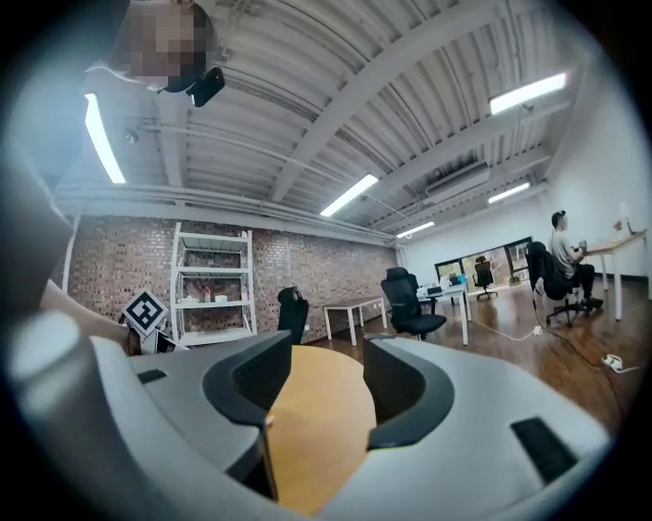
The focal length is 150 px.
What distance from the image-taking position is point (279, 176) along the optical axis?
2.389 metres

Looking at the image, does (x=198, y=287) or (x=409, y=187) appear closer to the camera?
(x=198, y=287)

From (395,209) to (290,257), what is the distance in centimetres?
332.5

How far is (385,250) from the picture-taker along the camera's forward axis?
239.95 inches

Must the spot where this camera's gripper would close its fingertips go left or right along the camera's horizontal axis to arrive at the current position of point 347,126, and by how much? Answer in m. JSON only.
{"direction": "right", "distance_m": 0.312}

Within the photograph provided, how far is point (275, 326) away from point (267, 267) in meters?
1.127

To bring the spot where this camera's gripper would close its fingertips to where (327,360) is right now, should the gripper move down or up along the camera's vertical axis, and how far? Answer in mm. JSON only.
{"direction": "down", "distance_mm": 395}

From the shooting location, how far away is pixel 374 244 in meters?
5.642

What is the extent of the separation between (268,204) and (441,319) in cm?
305.6

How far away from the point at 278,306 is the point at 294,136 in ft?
9.241

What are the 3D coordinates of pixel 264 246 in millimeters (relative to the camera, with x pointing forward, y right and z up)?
(2940, -1202, 235)

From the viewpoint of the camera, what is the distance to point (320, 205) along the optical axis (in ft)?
11.857

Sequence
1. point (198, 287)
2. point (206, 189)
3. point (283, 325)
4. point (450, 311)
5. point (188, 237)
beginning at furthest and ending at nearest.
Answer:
1. point (450, 311)
2. point (206, 189)
3. point (198, 287)
4. point (188, 237)
5. point (283, 325)

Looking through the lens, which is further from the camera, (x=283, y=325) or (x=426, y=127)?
(x=426, y=127)

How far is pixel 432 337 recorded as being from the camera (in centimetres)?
209.0

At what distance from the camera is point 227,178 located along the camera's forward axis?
7.386ft

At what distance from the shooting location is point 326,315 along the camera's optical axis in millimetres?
3264

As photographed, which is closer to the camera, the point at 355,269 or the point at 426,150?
the point at 426,150

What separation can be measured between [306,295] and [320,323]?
0.710 meters

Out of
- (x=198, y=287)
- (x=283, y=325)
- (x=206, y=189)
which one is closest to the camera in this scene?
(x=283, y=325)

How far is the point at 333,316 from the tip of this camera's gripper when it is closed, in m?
3.693

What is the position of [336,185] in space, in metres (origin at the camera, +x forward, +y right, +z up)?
(2.974, 0.236, 1.488)

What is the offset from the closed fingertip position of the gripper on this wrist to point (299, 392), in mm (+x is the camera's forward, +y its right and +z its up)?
(303, -78, -385)

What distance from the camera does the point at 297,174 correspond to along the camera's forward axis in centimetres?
213.9

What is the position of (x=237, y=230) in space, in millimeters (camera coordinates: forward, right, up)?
(2694, -1657, 536)

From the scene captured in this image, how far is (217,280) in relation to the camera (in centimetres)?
223.3

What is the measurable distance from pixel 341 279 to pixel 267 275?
1976mm
